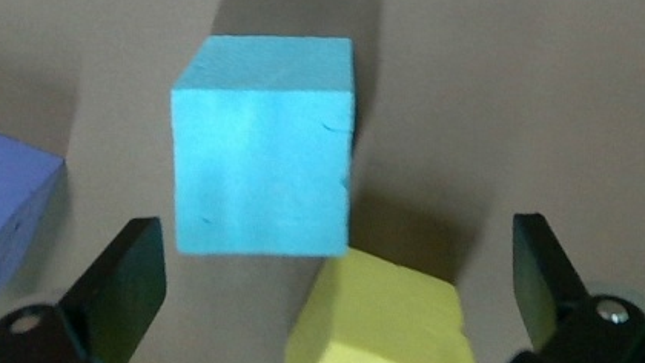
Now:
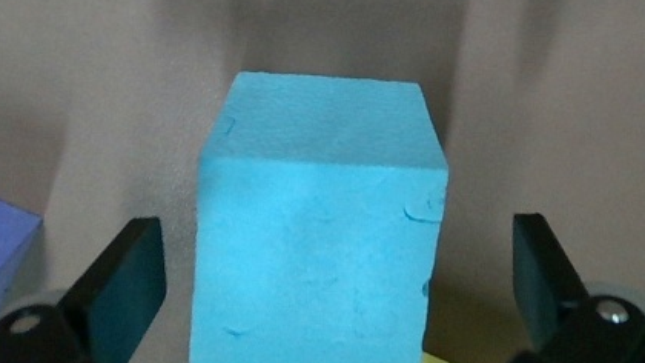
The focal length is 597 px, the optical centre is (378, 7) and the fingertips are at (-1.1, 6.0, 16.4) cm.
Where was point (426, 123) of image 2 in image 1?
[346, 63]
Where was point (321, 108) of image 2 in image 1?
[268, 57]
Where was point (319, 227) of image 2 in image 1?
[261, 138]
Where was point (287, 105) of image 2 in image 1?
[242, 56]
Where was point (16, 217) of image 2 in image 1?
[44, 158]
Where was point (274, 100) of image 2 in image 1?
[232, 54]
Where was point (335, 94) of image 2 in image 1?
[280, 47]
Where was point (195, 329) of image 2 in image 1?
[178, 217]
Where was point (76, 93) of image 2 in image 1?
[84, 58]
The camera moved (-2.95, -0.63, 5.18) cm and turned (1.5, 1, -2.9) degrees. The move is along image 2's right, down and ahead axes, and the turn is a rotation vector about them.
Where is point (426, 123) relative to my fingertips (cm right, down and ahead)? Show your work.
Match in image 1: (346, 63)
Lens distortion: small
Corrected for the turn = (346, 63) rotated by (-1.5, -1, 2.9) degrees = (332, 77)
Shift in x = 332 - 426 = -94 px
Pixels from centre = 332 - 378 = -46 px
Depth = (focal length * move right - pixels from centre * move ahead) / shift = (597 * (-2.95) - (-46) * 5.18) / (-94) = (-1761.15 - (-238.28)) / (-94) = -1522.87 / (-94) = 16.2 cm
Right of the camera = (x - centre x) * depth / focal length = (426 - 378) * 16.2 / 597 = 1.3 cm
Down from the camera = (y - centre y) * depth / focal length = (123 - 7) * 16.2 / 597 = 3.1 cm
Offset = (right, down, depth) - fingertips = (1.3, 3.1, 16.2) - (-1.1, 6.0, 16.4) = (2.4, -2.9, -0.2) cm
Would closing now pinch that exact spot? no
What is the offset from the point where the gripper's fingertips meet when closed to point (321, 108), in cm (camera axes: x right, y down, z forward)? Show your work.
Match in image 1: (268, 57)
Lens distortion: small
Corrected for the turn = (268, 57) rotated by (-1.5, -1, 2.9) degrees = (254, 67)
Shift in x = 254 - 321 = -67 px
Pixels from centre = 254 - 378 = -124 px
Depth = (focal length * move right - pixels from centre * move ahead) / shift = (597 * (-2.95) - (-124) * 5.18) / (-67) = (-1761.15 - (-642.32)) / (-67) = -1118.83 / (-67) = 16.7 cm
Right of the camera = (x - centre x) * depth / focal length = (321 - 378) * 16.7 / 597 = -1.6 cm
Down from the camera = (y - centre y) * depth / focal length = (108 - 7) * 16.7 / 597 = 2.8 cm
Offset = (right, down, depth) - fingertips = (-1.6, 2.8, 16.7) - (-1.1, 6.0, 16.4) = (-0.5, -3.2, 0.3) cm
Would closing now pinch that exact spot? no
